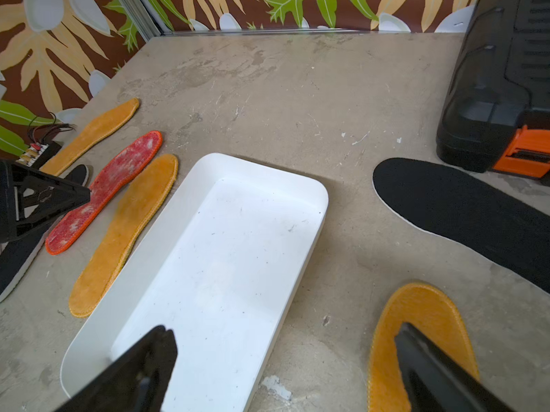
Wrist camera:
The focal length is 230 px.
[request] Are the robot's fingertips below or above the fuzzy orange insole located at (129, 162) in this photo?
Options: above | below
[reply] below
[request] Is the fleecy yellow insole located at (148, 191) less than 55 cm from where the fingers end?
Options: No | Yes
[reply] Yes
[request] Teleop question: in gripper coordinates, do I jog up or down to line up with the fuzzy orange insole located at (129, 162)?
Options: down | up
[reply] down
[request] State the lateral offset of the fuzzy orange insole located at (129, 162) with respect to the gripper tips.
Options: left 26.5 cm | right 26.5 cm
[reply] left 26.5 cm
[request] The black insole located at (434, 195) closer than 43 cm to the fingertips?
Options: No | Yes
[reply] Yes
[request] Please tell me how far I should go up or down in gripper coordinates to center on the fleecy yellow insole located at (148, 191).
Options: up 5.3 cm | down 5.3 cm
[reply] down 5.3 cm
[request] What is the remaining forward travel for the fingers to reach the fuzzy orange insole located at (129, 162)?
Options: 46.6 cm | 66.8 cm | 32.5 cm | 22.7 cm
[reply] 32.5 cm
